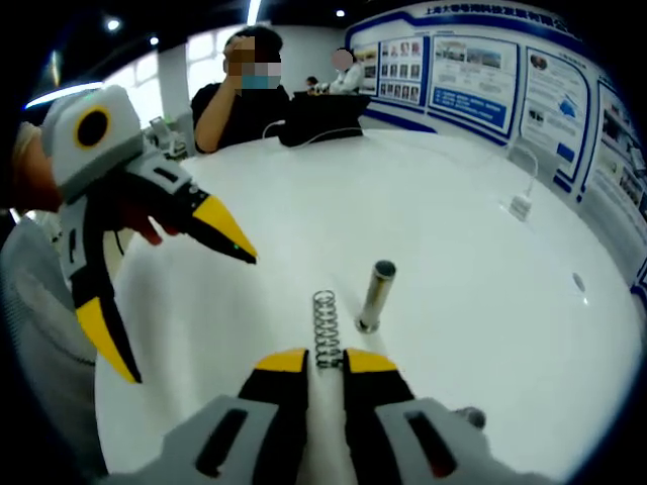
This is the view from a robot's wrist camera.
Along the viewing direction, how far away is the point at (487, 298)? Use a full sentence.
Looking through the camera, the point at (487, 298) is about 147 millimeters away.

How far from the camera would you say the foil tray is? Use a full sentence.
This photo doesn't show any foil tray.

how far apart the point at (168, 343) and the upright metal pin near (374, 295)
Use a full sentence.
From the point at (168, 343) to the upright metal pin near (374, 295) it is 153 millimeters.

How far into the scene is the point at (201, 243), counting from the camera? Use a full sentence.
The estimated depth of the point at (201, 243) from the camera is 119 millimeters.

